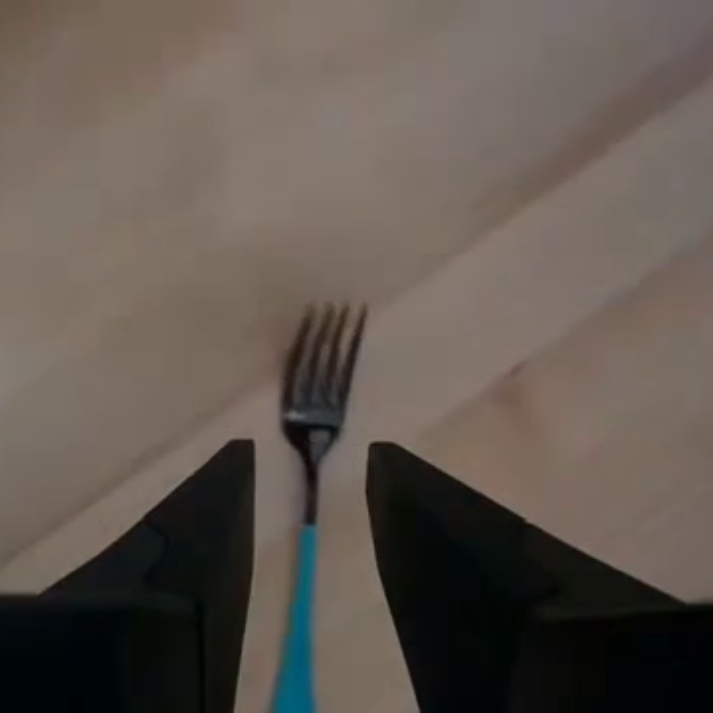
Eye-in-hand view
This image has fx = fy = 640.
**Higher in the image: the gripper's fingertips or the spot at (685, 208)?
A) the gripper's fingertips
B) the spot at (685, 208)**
B

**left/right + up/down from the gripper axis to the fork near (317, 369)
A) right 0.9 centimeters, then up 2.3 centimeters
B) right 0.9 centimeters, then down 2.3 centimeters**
B

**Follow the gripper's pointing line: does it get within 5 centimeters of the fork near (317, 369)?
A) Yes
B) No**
A

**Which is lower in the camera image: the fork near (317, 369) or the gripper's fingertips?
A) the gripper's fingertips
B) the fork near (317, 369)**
A

